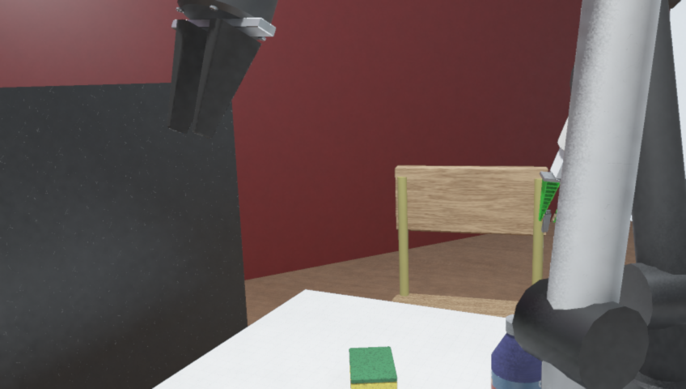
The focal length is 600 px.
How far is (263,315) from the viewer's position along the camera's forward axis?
2880 millimetres

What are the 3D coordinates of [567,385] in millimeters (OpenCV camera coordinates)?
(196, 166, 519)

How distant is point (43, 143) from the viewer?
31.91 inches

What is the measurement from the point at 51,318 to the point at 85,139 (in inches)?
10.15

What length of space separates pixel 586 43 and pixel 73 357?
2.611 feet

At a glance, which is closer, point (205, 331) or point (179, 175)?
point (179, 175)

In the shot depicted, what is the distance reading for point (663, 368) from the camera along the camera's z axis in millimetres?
705

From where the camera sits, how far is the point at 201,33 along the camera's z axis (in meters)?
0.389

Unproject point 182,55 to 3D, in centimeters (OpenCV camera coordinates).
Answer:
(-10.3, -8.9, 38.0)

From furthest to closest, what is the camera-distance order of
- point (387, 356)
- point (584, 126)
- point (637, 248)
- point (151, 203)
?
point (151, 203) > point (387, 356) > point (637, 248) > point (584, 126)

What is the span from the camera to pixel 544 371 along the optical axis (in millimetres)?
540

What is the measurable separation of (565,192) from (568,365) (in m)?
0.145

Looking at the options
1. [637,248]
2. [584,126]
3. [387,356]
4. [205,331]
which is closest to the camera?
[584,126]

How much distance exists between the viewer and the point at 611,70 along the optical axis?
18.73 inches

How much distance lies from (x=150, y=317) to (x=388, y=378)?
0.473 metres

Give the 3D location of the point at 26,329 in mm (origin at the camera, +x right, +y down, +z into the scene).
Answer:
(-427, 182, 802)

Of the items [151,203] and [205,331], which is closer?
[151,203]

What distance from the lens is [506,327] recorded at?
2.081 ft

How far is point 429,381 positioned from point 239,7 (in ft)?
1.953

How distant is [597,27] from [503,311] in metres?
1.270

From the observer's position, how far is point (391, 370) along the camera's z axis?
2.447ft

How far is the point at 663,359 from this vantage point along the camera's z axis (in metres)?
0.703

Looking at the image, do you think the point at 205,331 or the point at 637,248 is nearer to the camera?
the point at 637,248
